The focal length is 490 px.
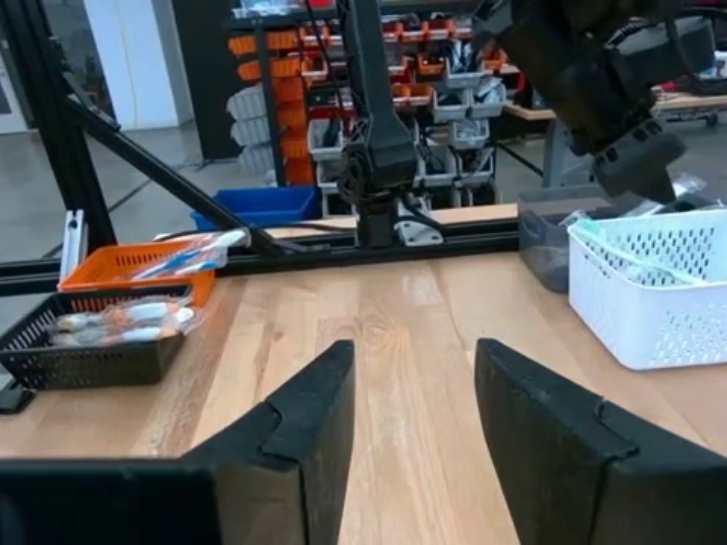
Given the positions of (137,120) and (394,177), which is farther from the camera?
(137,120)

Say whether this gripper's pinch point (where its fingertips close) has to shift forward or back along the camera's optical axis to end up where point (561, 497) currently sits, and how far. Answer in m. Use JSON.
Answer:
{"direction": "back", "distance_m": 0.041}

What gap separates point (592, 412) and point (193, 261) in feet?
1.67

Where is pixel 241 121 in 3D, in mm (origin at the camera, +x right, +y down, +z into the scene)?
(-655, -810, 2621)

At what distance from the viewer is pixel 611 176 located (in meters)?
0.34

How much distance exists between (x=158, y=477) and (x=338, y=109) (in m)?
2.29

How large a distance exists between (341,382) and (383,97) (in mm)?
543

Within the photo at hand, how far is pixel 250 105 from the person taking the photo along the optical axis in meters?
2.56

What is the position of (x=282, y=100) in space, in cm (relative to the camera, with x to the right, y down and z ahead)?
(-40.5, -86.0, 244.1)

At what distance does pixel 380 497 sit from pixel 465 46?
2053mm

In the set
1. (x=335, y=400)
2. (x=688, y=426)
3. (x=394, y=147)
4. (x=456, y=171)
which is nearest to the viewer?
(x=335, y=400)

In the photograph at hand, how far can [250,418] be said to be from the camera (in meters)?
0.07

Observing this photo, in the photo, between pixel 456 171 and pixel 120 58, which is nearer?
pixel 456 171

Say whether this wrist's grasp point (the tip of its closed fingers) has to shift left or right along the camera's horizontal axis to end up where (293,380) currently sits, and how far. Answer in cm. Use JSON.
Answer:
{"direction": "left", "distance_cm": 2.3}

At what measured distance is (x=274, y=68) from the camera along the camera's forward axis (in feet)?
7.74

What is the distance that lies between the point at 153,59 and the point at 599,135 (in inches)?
208.07

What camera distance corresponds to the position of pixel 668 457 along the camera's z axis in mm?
57

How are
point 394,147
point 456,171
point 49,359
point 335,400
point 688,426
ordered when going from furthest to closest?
1. point 456,171
2. point 394,147
3. point 49,359
4. point 688,426
5. point 335,400

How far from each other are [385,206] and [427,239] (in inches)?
2.94

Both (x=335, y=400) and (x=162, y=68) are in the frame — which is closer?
(x=335, y=400)

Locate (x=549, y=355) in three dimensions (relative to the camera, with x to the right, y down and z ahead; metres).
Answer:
(0.169, 0.075, 0.443)

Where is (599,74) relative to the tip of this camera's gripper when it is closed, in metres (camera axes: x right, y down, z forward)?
(0.162, -0.164, 0.247)

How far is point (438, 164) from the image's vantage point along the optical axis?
7.360ft

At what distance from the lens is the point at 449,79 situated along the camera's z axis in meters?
2.03

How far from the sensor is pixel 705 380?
39.5cm

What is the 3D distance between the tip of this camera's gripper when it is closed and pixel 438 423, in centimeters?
28.9

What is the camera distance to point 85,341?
0.45 meters
